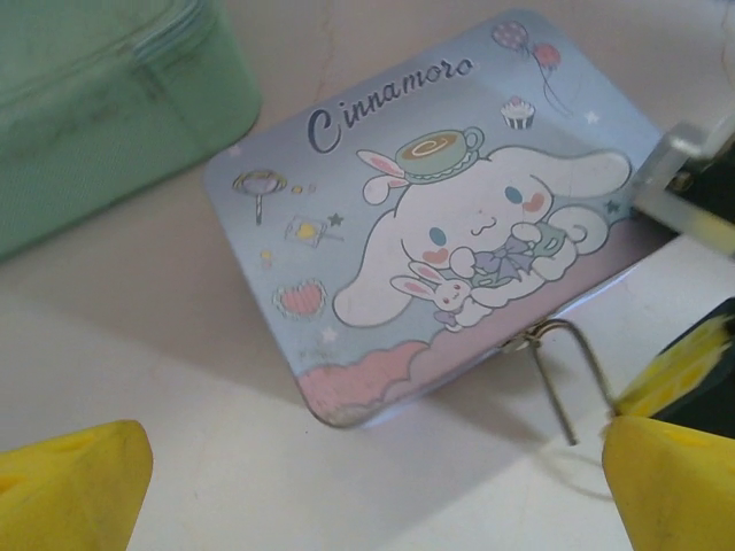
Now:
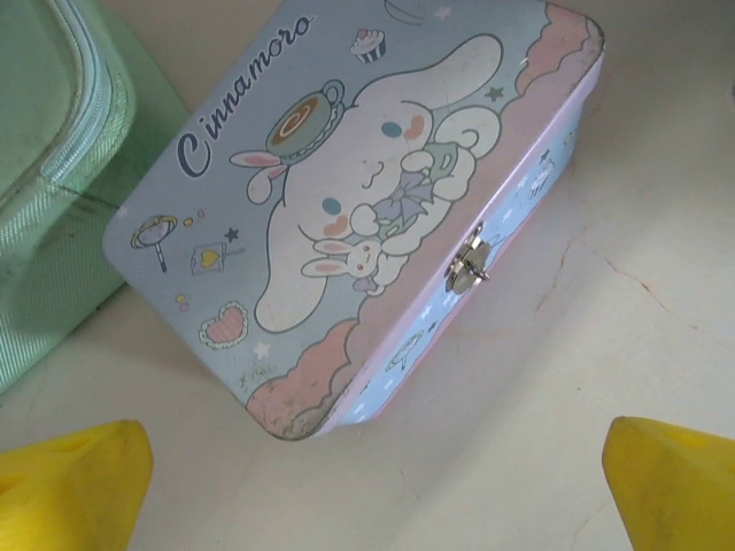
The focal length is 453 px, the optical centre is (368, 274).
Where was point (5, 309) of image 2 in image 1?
[33, 171]
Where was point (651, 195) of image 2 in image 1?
hidden
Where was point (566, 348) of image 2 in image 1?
hidden
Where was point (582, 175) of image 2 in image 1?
hidden
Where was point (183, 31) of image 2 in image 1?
out of view
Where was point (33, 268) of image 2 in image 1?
[79, 137]
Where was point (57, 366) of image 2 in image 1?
[52, 249]
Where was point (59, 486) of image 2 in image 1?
on the gripper
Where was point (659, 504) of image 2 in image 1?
on the gripper
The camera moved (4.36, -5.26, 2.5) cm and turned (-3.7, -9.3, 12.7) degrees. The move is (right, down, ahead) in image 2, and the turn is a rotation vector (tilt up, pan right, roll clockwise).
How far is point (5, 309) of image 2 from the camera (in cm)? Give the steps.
Same point in image 1: (33, 171)
Lens distortion: small
With the camera's turn undone = (33, 171) rotated by (3.7, 9.3, -12.7) degrees = (117, 214)
Shift in x = 117 - 5 = 112 px
Pixels from centre = 117 - 368 = -251 px
Depth = (focal length × move right - pixels from centre × move ahead) / shift = (453 × 4.36 - (-251) × 2.5) / 112 = (1975.08 - (-627.5)) / 112 = 2602.58 / 112 = 23.2 cm
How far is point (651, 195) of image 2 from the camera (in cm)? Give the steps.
Same point in image 1: hidden, so can't triangulate
Depth ≈ 19.9 cm
